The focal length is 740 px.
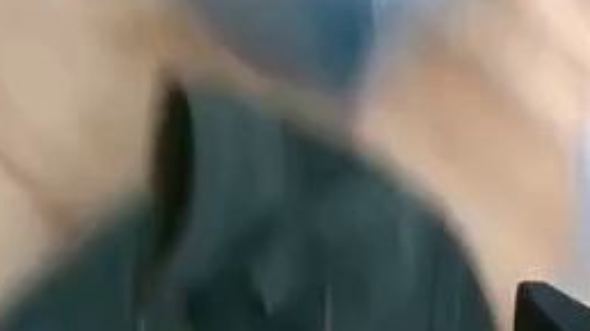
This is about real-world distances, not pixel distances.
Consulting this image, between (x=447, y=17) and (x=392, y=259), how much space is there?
15.7 centimetres

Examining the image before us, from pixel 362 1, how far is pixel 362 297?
138 millimetres

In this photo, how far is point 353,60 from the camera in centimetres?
34.6

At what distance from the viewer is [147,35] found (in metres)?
0.420

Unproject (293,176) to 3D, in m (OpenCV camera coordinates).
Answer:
(0.000, 0.005, 0.345)

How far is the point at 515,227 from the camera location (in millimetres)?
365

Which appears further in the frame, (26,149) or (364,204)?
(26,149)

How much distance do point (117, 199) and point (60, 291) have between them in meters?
0.079

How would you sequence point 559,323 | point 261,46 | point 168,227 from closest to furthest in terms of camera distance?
point 559,323, point 168,227, point 261,46

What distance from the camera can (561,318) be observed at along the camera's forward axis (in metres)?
0.088

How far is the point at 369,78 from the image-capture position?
0.404m

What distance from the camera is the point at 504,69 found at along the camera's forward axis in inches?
15.97

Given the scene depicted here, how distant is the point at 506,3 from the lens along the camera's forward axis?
0.425m

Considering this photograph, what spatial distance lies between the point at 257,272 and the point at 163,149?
0.219 feet

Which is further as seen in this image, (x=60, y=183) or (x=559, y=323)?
(x=60, y=183)

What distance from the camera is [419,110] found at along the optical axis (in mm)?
395

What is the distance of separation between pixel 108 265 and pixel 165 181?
0.042 meters

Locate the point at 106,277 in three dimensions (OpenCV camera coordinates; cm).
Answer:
(-7.6, 4.6, 30.9)

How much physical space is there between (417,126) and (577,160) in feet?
0.283

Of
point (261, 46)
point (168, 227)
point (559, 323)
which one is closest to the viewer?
point (559, 323)

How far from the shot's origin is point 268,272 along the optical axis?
0.327m

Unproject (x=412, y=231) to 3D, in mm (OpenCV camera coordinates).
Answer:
(56, 31, 345)

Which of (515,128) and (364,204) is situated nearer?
(364,204)
